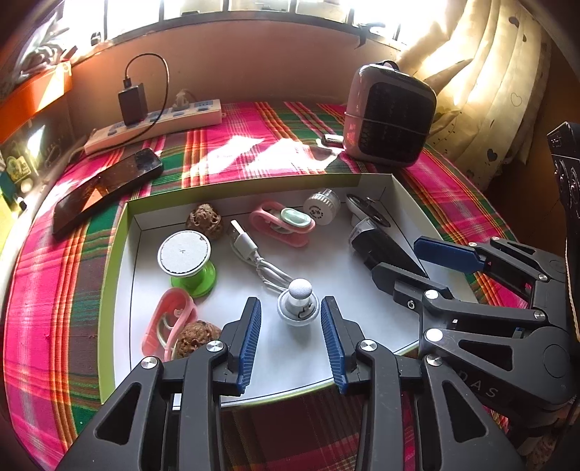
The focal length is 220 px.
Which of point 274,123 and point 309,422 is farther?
point 274,123

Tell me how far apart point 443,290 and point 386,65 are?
29.6 cm

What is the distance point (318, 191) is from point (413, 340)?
5.39 inches

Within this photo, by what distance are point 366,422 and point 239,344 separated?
0.055 metres

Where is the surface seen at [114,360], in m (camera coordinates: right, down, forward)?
(-0.098, 0.064, 0.084)

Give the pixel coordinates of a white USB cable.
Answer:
(254, 254)

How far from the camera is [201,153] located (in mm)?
242

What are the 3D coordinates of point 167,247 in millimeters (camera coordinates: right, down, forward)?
(-74, 1, 121)

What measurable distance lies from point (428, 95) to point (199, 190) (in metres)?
0.276

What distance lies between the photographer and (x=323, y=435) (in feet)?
0.310

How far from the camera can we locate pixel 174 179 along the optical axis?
209 millimetres

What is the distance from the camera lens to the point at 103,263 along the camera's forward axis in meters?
0.142

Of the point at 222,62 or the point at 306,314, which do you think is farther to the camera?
the point at 222,62

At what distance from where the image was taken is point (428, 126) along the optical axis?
0.215 meters

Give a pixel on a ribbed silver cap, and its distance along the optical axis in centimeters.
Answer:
(321, 205), 17.0 centimeters

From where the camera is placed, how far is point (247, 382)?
74 millimetres

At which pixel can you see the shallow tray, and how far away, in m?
(120, 275), 0.117 m

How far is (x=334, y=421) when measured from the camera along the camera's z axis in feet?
0.329

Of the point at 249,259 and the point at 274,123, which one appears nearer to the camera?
the point at 249,259

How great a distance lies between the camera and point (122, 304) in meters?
0.113

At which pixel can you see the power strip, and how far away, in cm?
[159,126], 26.8 cm

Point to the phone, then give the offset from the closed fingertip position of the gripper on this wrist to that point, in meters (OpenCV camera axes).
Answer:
(105, 190), offset (-0.203, -0.096, 0.048)

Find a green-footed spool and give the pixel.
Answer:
(187,259)
